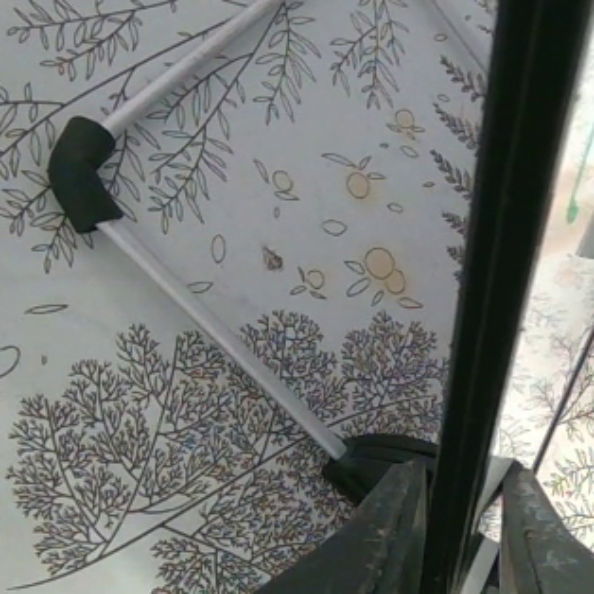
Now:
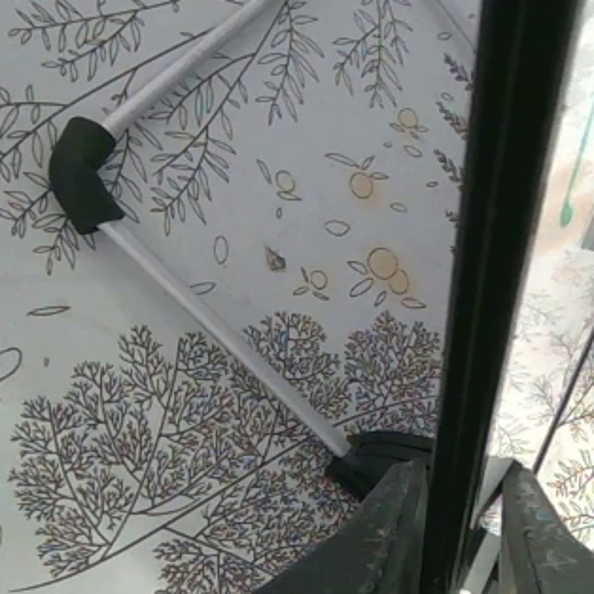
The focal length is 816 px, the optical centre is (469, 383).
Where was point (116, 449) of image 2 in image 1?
[113, 447]
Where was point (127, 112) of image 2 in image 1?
[128, 112]
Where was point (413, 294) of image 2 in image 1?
[410, 294]
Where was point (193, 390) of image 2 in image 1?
[191, 389]
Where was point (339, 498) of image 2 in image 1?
[336, 497]
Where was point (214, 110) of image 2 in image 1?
[212, 110]
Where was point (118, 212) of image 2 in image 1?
[116, 211]
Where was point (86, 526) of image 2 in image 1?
[83, 524]
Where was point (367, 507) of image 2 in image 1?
on the gripper
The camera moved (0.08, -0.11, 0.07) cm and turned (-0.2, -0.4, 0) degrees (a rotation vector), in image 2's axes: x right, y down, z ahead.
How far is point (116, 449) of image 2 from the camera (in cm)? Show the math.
Same point in image 1: (113, 447)
Lens distortion: small
Corrected for the turn = (113, 447) rotated by (0.2, 0.4, 0) degrees = (120, 444)
Parallax in y = 444 − 449 = -5 px, too small to triangulate
Depth by eye ≈ 18.3 cm
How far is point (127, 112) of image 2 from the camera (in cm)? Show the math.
Same point in image 1: (128, 112)
Lens distortion: small
Corrected for the turn = (128, 112) rotated by (0.2, 0.4, 0) degrees = (134, 110)
Parallax in x = 134 − 127 = 7 px, too small to triangulate
Depth by eye ≈ 19.6 cm
